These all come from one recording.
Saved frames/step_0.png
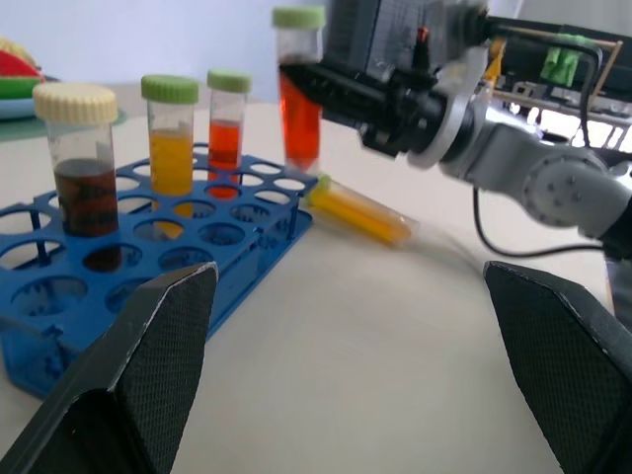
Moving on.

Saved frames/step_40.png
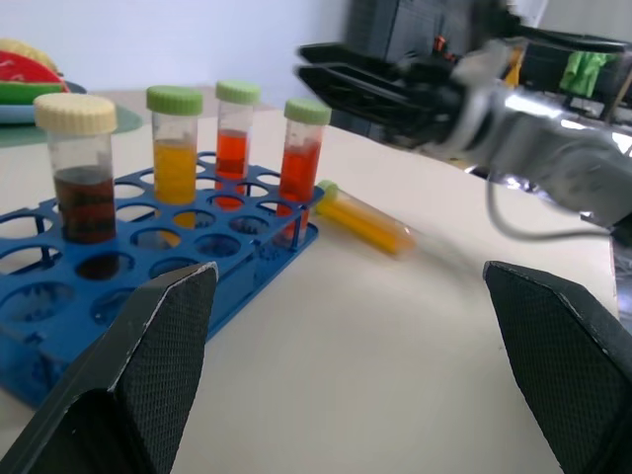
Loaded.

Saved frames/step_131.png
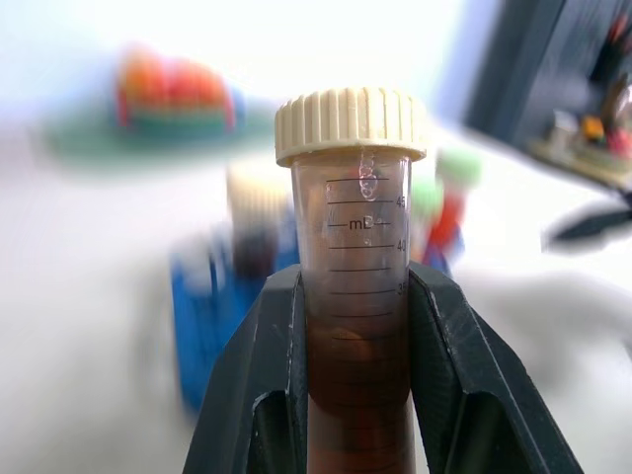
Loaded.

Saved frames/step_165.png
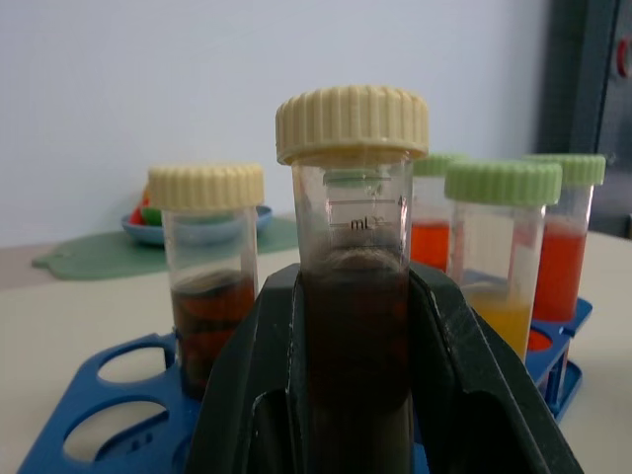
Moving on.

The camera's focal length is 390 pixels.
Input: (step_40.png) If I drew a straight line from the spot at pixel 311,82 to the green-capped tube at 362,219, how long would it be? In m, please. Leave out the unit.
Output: 0.14
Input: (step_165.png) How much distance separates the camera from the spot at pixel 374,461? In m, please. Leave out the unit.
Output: 0.08
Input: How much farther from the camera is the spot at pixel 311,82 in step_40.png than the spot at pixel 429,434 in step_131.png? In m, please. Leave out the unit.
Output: 0.20
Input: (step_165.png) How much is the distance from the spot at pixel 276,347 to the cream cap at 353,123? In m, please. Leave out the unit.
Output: 0.04
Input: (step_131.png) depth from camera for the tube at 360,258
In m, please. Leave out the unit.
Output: 0.08
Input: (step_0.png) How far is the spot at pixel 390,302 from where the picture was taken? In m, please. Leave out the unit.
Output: 0.28
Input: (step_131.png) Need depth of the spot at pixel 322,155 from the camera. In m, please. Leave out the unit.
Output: 0.08
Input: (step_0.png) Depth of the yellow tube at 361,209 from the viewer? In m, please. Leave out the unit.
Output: 0.37
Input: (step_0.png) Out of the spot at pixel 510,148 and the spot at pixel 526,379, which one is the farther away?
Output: spot at pixel 510,148
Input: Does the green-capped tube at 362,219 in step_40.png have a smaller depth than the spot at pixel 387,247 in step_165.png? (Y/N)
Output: N
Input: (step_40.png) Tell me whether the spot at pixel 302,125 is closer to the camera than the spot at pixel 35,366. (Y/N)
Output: N
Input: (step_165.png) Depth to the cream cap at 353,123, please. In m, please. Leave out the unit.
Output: 0.07
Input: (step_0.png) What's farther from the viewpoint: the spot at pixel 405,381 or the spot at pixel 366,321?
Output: spot at pixel 366,321
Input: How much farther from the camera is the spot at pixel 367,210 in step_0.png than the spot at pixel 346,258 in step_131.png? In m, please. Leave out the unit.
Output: 0.29
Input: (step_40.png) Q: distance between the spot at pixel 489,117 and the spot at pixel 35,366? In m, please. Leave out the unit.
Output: 0.30
